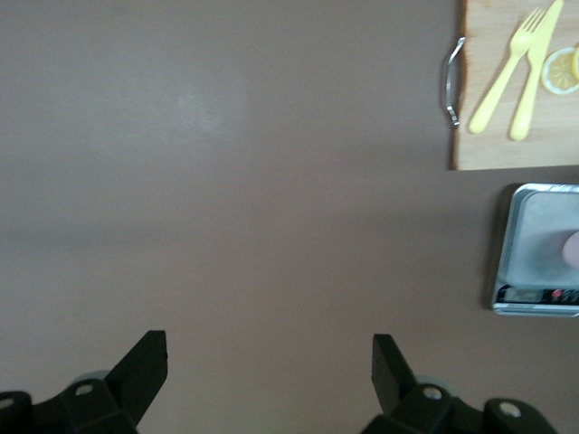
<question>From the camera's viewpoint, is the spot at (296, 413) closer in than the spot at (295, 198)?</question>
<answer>No</answer>
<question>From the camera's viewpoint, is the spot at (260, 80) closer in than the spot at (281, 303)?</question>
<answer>Yes</answer>
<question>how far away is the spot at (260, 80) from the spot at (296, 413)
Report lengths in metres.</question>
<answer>Approx. 0.551 m</answer>
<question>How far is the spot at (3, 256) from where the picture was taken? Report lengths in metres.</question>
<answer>Approx. 0.548 m</answer>
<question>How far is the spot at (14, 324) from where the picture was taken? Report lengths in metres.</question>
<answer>Approx. 0.577 m</answer>
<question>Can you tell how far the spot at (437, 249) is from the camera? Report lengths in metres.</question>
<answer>Approx. 0.537 m</answer>
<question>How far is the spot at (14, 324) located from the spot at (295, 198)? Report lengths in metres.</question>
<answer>Approx. 0.513 m</answer>
